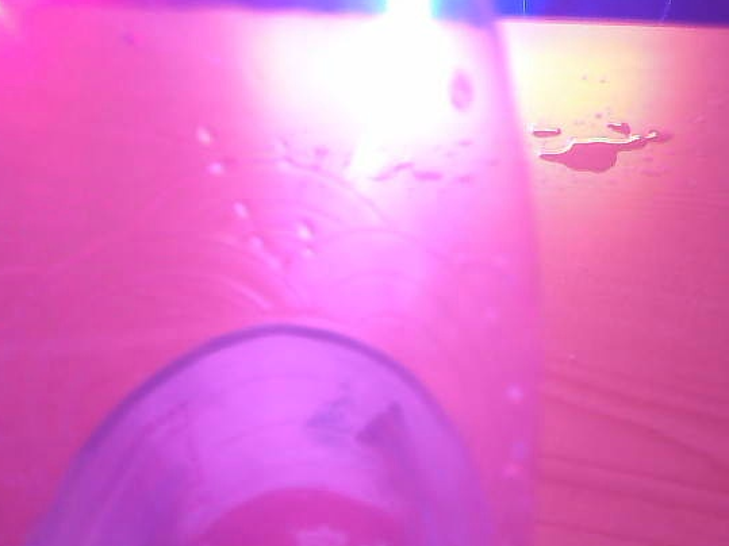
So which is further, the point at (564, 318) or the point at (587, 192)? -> The point at (587, 192)
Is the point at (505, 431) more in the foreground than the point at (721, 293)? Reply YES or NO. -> YES
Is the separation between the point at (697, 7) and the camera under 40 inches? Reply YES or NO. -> NO
